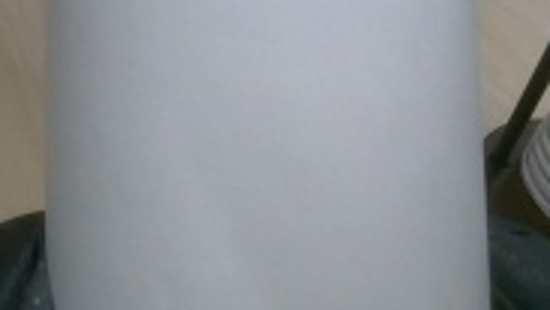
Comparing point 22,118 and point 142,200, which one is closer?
point 142,200

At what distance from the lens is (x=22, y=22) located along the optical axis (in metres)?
0.299

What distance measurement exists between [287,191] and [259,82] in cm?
1.1

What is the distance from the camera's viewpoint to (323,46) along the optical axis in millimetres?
66

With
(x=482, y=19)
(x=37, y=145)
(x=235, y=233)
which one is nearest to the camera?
(x=235, y=233)

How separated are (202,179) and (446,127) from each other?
0.027 meters

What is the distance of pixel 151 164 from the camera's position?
2.58 inches

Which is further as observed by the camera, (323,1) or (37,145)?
(37,145)

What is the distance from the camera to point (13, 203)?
0.704 ft

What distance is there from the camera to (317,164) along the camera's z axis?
0.216 ft

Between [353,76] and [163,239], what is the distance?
25 millimetres

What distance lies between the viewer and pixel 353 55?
0.218 ft

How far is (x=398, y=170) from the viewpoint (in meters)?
0.068

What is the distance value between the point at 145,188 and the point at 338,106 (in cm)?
2.1

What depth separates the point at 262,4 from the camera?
65 millimetres

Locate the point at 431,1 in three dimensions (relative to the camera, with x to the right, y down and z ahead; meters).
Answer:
(0.016, -0.016, 0.071)

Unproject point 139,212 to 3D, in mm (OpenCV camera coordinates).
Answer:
(-14, 6, 66)

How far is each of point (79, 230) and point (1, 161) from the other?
177 mm

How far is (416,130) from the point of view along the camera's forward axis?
69 millimetres

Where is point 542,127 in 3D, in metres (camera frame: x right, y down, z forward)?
(0.098, -0.009, 0.258)

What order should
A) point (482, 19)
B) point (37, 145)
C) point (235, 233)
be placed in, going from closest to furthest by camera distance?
point (235, 233), point (37, 145), point (482, 19)

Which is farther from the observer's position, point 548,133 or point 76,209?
point 548,133

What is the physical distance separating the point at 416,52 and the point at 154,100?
1.06 inches
